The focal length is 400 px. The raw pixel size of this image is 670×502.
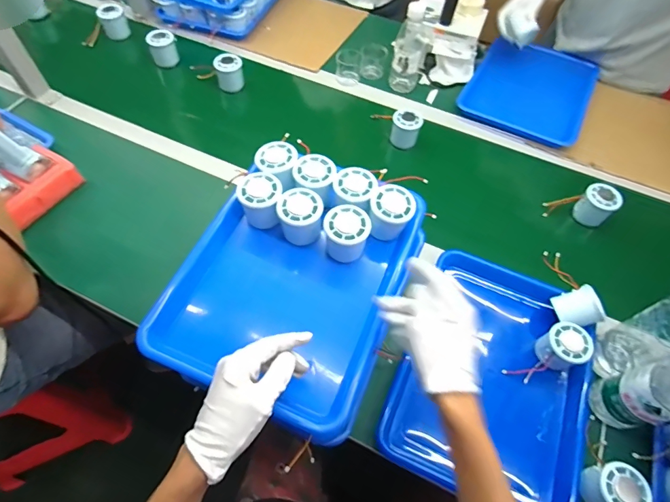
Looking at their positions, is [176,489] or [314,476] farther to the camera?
[314,476]

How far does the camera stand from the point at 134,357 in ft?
3.857

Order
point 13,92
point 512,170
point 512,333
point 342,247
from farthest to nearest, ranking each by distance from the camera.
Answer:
point 512,170, point 13,92, point 512,333, point 342,247

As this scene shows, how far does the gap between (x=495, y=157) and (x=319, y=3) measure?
2.307 feet

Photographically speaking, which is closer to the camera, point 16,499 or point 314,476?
point 314,476

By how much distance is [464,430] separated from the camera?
13.21 inches

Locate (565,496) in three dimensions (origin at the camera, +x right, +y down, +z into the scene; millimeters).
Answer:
(280, 299, 485)

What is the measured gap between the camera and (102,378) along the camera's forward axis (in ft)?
3.721

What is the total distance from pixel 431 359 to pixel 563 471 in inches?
11.70

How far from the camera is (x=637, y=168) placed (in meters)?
0.984

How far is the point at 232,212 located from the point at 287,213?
88 mm

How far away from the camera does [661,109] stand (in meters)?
0.939

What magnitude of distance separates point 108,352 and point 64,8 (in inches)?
37.18

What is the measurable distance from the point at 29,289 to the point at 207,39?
27.99 inches

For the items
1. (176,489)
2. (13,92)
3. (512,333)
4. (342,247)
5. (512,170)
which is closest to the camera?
(176,489)

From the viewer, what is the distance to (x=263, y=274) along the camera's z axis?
1.776ft

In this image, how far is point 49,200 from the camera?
69.4 centimetres

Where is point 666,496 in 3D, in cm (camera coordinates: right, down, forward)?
(39.5, 29.3, 47.6)

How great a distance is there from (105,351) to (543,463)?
109.9cm

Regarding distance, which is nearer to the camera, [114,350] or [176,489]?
[176,489]

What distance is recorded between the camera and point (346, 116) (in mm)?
1553

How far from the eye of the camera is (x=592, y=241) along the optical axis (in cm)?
107.8

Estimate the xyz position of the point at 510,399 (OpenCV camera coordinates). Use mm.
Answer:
(251, 213, 572)
